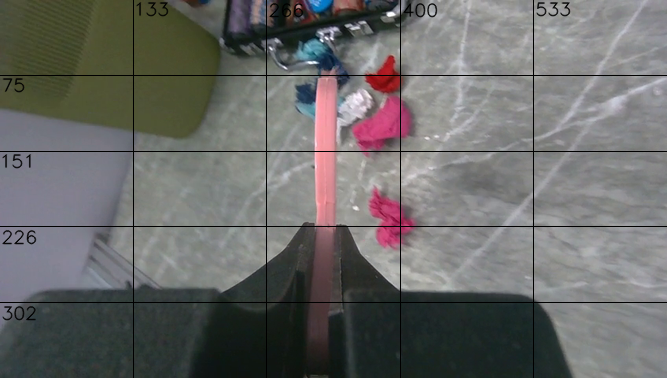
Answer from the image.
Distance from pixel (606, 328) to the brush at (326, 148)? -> 31.8 centimetres.
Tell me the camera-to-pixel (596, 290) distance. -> 30.7 centimetres.
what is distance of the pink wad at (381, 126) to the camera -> 39.4 centimetres.
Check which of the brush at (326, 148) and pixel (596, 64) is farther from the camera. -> Pixel (596, 64).
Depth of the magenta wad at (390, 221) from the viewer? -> 38.9 centimetres.
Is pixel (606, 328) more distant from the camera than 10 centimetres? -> Yes.
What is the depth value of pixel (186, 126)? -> 58.1 centimetres.
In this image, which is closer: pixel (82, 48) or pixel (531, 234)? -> Pixel (531, 234).
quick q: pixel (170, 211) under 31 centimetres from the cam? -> No.
